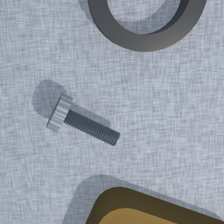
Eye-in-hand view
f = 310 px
> Is the bolt seen at (79, 122) or the spot at (195, 192) the nearer one?
bolt seen at (79, 122)
> Compute the depth of the spot at (65, 167) in camera coordinates. Measure in centimetres. Just the number.
34.0
> Camera-to-spot at (53, 150) range (centimetres)? Just the number.
33.4
> The spot at (34, 93) and the bolt seen at (79, 122): distance (centimetres)? Just the number.
5.8
> Could you estimate how far the spot at (34, 93) is from the camera (centimetres)? Just the number.
31.4
> Tell me the distance from the viewpoint to the spot at (64, 178). Measure in centimetres. Just the number.
34.4
> Estimate how far from the lens the spot at (18, 102) is. Measure in centimetres. Just the number.
31.5
> Is the spot at (79, 40) nearer than 42 cm to the camera or not? True or false?
true
